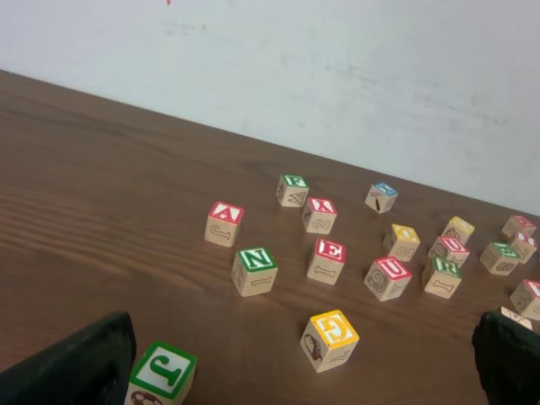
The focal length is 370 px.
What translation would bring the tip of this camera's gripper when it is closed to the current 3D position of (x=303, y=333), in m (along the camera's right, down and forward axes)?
(0.020, 0.075, 0.208)

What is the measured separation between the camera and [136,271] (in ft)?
1.04

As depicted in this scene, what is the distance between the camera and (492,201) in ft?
2.09

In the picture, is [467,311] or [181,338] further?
[467,311]

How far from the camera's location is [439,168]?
0.61 m

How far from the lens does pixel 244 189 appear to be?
0.47 m

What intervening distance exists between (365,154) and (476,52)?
0.742 ft

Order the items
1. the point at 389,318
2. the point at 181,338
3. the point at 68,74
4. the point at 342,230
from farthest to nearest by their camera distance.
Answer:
the point at 68,74, the point at 342,230, the point at 389,318, the point at 181,338

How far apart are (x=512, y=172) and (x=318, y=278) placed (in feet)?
1.54

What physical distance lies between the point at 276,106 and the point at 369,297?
351 mm

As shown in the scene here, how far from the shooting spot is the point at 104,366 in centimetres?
8.7

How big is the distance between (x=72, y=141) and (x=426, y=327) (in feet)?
1.50

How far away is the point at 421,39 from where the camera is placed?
52.0 centimetres

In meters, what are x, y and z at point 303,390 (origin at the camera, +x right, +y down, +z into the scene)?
(0.024, 0.136, 0.261)

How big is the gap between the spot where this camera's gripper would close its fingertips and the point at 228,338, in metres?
0.20

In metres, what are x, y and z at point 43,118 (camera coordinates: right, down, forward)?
(-0.293, -0.109, 0.500)

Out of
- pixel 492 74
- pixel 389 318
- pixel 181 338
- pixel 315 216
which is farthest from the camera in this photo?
pixel 492 74

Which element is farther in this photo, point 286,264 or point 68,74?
point 68,74

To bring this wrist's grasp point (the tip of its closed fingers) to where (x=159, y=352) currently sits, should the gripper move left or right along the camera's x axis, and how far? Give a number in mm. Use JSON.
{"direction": "left", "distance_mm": 75}

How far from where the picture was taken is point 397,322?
0.34m

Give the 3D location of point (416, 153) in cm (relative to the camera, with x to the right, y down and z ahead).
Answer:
(25.1, -8.4, 60.5)

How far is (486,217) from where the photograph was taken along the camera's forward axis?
58.0 centimetres

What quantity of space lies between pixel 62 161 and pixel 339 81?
39.1cm

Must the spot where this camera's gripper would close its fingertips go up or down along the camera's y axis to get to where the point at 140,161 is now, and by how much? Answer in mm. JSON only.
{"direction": "up", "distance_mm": 85}

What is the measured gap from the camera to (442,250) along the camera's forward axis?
0.42m

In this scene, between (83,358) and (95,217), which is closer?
(83,358)

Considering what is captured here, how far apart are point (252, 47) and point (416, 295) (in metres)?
0.41
